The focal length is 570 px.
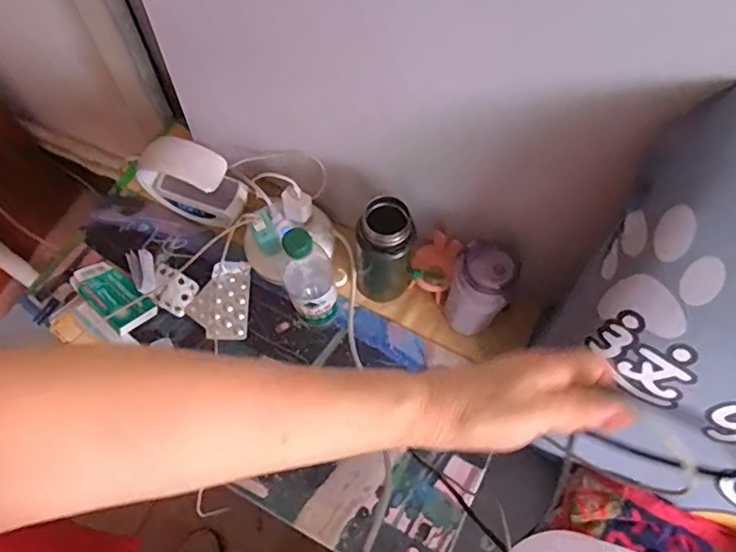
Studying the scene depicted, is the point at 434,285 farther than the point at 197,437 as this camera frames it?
Yes

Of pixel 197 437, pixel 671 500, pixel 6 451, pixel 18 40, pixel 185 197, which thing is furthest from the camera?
pixel 18 40

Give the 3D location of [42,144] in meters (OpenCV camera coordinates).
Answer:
(-0.810, -0.328, 1.405)

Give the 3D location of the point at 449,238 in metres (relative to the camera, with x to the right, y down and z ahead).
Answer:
(0.110, -0.050, 0.761)

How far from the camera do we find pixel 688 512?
0.698 meters

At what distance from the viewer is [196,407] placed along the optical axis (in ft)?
0.881

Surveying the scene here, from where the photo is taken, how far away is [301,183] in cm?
79.5

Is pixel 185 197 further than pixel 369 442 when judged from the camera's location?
Yes

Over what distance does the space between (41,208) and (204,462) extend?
1576mm

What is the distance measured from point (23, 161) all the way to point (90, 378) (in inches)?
58.62

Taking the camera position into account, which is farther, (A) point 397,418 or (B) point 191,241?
(B) point 191,241

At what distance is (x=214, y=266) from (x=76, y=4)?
30.23 inches

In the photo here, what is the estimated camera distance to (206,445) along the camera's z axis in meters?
0.276

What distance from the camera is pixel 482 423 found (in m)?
0.313

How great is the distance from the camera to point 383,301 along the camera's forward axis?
82.9 cm

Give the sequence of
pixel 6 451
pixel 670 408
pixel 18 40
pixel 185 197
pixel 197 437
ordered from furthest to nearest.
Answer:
pixel 18 40, pixel 185 197, pixel 670 408, pixel 197 437, pixel 6 451

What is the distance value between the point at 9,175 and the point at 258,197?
40.29 inches

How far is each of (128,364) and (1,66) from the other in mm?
1334

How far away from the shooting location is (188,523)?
1.267 m

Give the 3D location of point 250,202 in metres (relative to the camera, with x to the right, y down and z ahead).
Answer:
(-0.175, -0.108, 0.838)

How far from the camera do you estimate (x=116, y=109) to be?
136.7 cm

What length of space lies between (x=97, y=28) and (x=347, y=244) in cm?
86.7

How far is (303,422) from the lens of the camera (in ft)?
0.955
